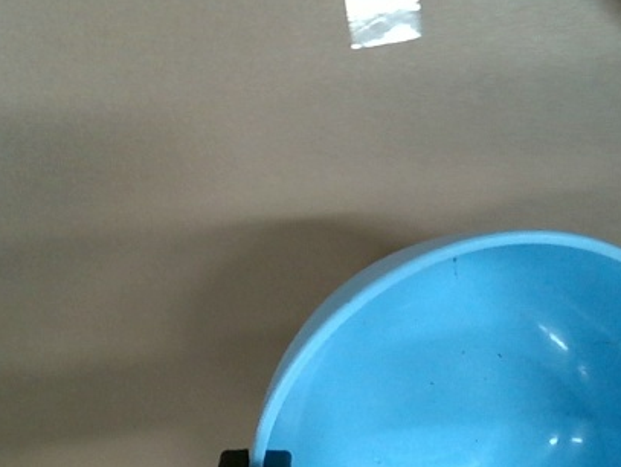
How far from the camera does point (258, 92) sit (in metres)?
0.20

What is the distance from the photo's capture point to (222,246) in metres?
0.21

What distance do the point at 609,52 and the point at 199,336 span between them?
183mm

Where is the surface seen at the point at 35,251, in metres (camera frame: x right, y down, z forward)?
(-0.096, 0.006, 0.203)

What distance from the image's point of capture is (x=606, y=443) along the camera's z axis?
0.591 feet

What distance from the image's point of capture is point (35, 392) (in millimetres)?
215

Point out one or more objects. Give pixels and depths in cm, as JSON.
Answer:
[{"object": "bowl", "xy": [518, 415], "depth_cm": 19.1}]

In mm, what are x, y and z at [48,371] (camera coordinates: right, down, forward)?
(-98, 51, 214)

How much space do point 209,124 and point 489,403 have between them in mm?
131

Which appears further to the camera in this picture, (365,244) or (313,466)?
(365,244)

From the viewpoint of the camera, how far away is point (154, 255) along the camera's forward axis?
0.690 ft

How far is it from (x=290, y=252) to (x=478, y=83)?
0.297 feet

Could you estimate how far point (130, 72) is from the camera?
195mm

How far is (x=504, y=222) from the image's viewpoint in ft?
0.76

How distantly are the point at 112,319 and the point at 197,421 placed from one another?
53 millimetres

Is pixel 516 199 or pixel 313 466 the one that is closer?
pixel 313 466

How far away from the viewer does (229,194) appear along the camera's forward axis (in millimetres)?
210
